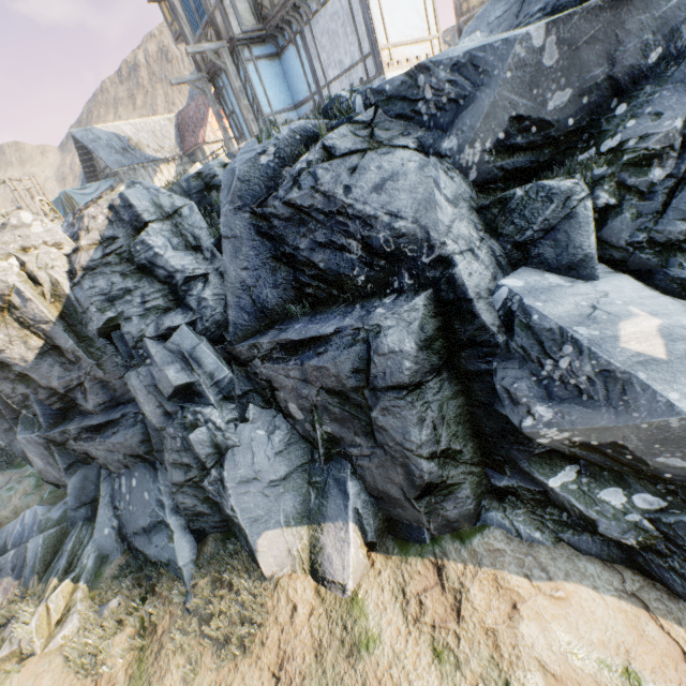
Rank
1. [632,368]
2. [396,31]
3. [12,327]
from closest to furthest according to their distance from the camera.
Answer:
[632,368]
[12,327]
[396,31]

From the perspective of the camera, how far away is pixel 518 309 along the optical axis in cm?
540

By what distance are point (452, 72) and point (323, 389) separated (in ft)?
19.1

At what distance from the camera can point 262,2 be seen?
11523 mm

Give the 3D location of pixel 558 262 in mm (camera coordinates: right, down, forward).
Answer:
(3754, -1406, 5961)

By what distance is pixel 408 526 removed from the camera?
22.5 ft

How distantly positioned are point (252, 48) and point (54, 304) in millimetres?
11465

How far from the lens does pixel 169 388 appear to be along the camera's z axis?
7.18 m

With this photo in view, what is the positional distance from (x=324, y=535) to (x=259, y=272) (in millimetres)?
5555

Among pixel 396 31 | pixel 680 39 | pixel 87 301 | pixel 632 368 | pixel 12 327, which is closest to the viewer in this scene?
pixel 632 368

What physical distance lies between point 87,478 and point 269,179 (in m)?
9.35

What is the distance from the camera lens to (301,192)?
6441 millimetres

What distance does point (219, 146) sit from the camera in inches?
982

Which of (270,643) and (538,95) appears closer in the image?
(538,95)

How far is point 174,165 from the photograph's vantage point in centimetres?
2484

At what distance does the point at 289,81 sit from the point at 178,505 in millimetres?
15042

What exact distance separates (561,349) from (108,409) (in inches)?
388

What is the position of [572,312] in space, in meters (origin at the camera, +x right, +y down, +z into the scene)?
(3.48, -0.46, 5.19)

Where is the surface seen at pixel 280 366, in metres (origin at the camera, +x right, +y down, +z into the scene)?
(-1.26, 0.46, 6.89)

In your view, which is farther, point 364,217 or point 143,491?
point 143,491

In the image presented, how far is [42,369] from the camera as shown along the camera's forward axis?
316 inches

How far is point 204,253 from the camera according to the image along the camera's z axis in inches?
313
